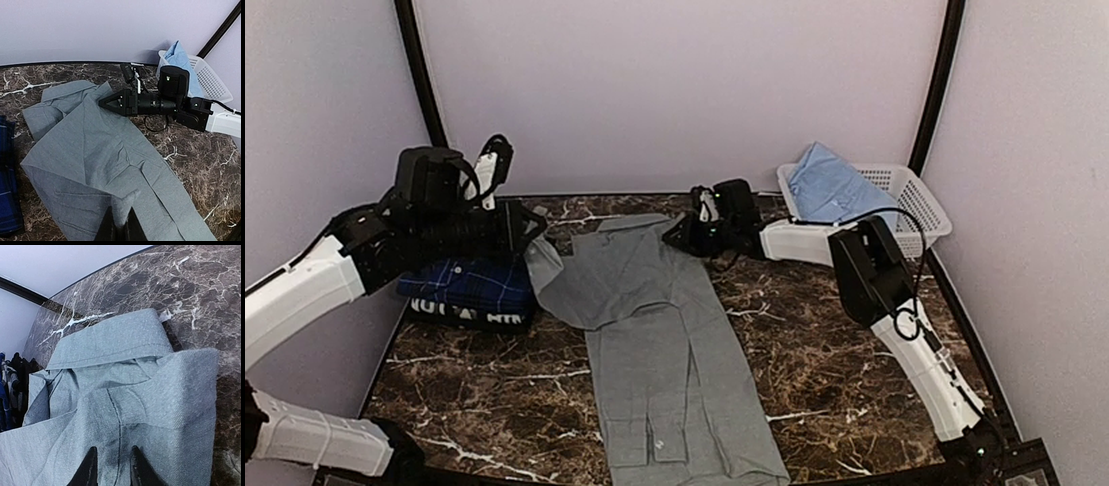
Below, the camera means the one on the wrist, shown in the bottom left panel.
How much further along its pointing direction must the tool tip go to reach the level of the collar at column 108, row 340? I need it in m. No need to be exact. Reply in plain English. The gripper's remaining advance to be level with the collar at column 108, row 340 is 0.06 meters.
